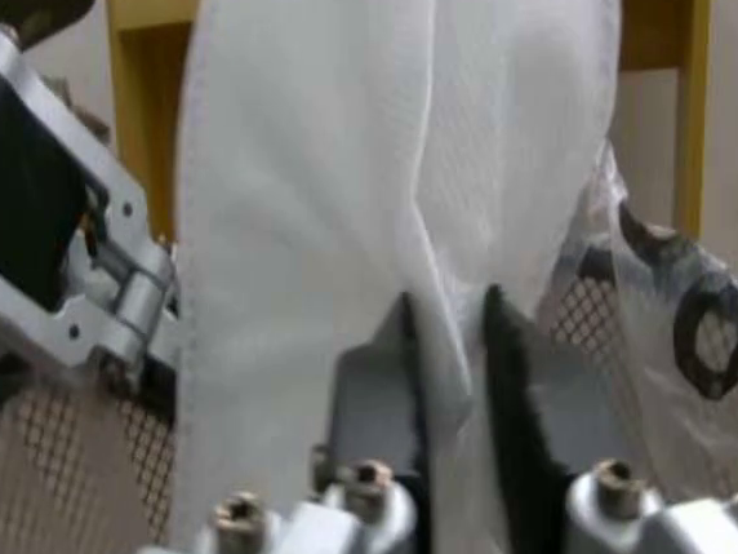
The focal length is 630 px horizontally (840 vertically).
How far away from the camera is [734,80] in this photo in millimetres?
1482

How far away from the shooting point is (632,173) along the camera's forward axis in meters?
1.578

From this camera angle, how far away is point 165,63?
1482 millimetres

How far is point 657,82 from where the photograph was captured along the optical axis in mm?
1550

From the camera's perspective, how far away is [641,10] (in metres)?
1.422

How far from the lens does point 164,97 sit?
1.505m
